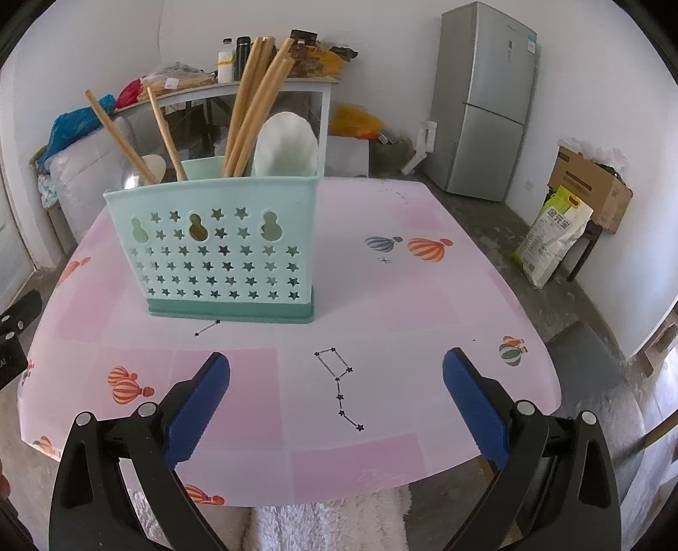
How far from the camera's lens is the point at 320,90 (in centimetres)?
85.4

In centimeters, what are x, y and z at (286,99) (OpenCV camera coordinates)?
(-37.1, -127.8, 158.8)

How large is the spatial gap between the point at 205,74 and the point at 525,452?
1.437 metres

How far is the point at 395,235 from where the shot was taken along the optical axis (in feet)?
1.324

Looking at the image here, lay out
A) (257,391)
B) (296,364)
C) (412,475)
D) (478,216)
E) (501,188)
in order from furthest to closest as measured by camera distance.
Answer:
(501,188) > (478,216) > (296,364) > (257,391) > (412,475)

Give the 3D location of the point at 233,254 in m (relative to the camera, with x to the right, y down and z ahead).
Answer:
(-0.085, -0.017, 0.202)

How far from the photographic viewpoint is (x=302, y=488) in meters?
0.137

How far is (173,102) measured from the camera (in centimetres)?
79.8

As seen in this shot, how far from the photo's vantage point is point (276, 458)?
0.152m

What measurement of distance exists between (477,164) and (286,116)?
200.3cm

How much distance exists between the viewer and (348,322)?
0.860ft

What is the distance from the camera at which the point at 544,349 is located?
24.5 centimetres

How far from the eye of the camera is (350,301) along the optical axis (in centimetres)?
28.4

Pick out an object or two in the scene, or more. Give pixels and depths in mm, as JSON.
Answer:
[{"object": "grey refrigerator", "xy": [483, 99], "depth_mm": 1353}, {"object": "white ceramic spoon", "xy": [285, 144], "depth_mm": 182}, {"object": "round table", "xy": [380, 305], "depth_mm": 284}, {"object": "pale mint-green plastic utensil caddy", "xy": [216, 250], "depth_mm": 197}]

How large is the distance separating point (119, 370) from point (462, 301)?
38.8 centimetres

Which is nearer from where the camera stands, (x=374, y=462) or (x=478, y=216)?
(x=374, y=462)

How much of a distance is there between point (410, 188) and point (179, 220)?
0.523 m

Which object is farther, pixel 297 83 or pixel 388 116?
pixel 388 116
